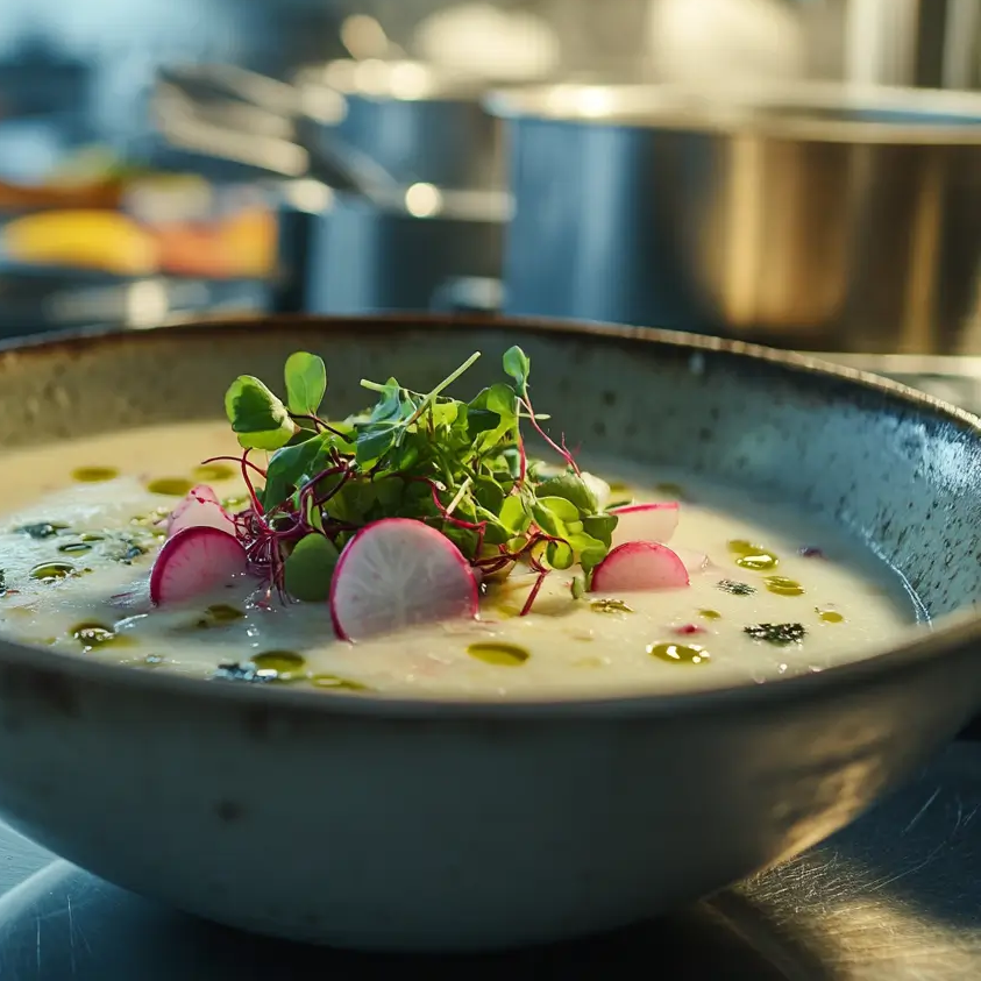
Q1. From where the camera is, is the spot at pixel <542, 229> the more distant one compared to the spot at pixel <662, 583>?
A1. Yes.

Q2. Judge whether the microgreen garnish at <407, 476> lies more than 0.8m away from the camera.
A2. No.

Q3. depth from camera for the pink radish slice at <399, 580>
A3. ~0.407m.

Q4. Say the depth of the spot at pixel <739, 370>.
A4. ~0.455m.

Q5. What's the distance from my viewpoint to the spot at pixel <438, 583>?
A5. ~0.409m.

